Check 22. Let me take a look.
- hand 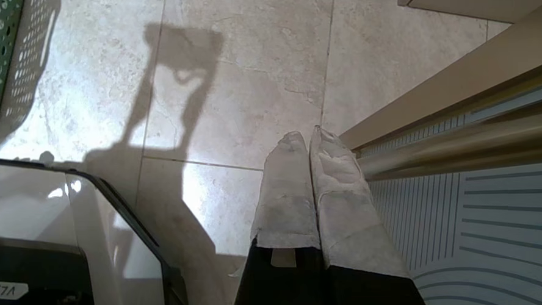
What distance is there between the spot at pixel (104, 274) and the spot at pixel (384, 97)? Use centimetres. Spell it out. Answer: Fifty-nine centimetres
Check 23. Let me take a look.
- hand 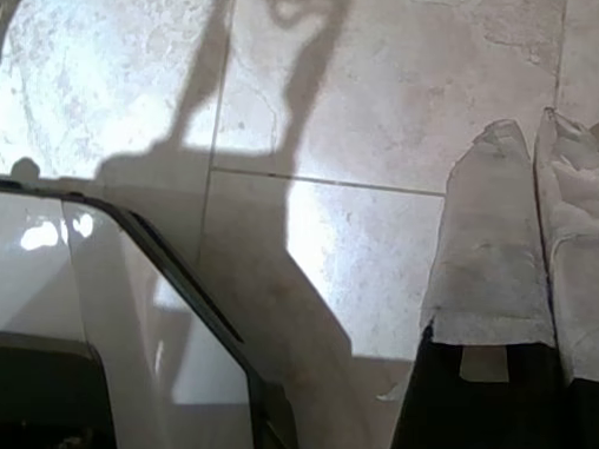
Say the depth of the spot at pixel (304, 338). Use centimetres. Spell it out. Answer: Seventy-six centimetres
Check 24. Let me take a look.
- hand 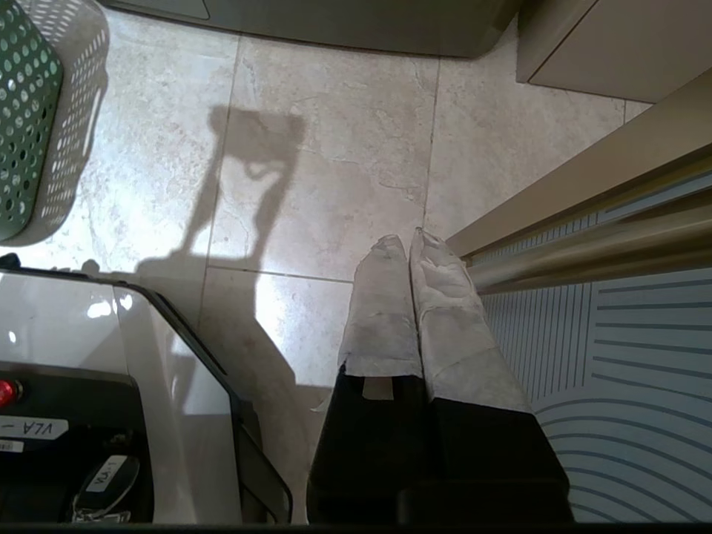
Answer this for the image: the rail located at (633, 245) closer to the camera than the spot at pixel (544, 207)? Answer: Yes
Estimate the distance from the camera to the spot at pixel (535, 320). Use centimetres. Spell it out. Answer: Forty-two centimetres
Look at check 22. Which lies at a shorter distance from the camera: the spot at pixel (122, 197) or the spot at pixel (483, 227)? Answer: The spot at pixel (483, 227)
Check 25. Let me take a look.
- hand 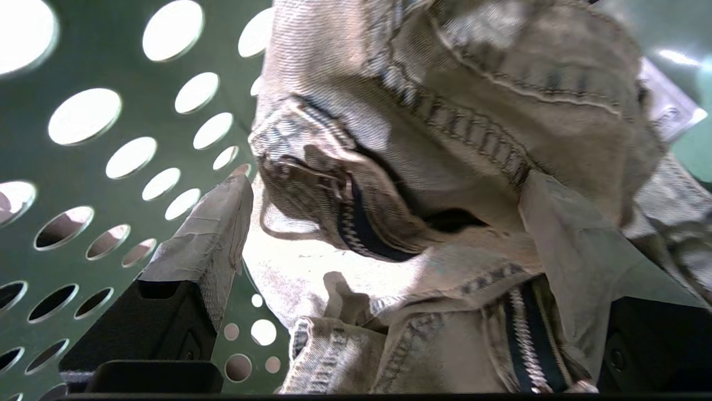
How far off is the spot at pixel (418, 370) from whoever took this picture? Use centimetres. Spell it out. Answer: Eighteen centimetres
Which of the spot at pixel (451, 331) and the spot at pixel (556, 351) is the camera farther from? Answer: The spot at pixel (451, 331)
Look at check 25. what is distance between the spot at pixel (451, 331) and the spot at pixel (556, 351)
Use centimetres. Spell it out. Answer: Five centimetres
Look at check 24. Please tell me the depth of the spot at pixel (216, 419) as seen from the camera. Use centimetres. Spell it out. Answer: Fifty centimetres
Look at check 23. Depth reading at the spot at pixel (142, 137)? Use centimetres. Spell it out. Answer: Seventy-nine centimetres
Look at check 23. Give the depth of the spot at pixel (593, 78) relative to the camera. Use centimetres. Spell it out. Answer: Seventy-three centimetres
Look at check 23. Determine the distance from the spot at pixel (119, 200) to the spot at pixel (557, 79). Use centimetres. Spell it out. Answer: Forty-five centimetres
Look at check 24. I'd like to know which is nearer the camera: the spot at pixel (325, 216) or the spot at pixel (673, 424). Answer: The spot at pixel (673, 424)
